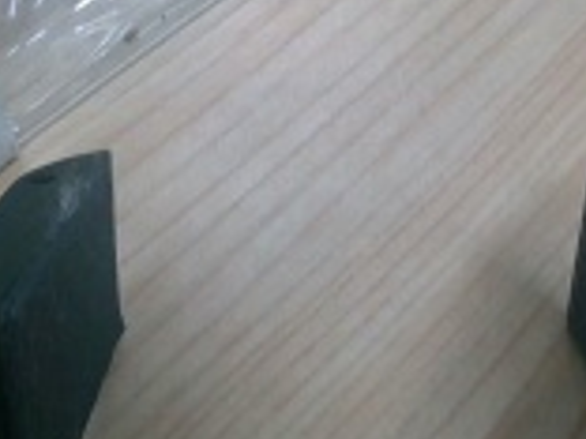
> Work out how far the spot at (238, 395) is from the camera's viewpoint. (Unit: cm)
10
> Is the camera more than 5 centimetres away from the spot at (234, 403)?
Yes
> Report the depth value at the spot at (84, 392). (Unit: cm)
8
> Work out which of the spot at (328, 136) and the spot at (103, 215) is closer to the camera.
spot at (103, 215)
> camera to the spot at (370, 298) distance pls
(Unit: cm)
11
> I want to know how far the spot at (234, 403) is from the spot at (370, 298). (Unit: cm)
2
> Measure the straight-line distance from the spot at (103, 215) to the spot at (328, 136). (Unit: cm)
4
